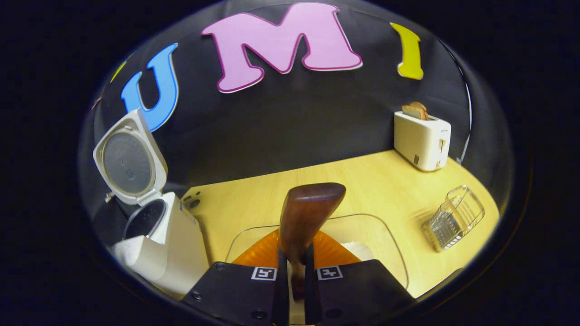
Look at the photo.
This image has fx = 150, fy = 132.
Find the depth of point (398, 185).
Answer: 31 centimetres
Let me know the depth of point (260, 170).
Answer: 51 centimetres
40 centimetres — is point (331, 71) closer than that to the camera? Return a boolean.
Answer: true
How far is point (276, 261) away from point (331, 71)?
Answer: 40 centimetres
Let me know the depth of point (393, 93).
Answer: 32 centimetres
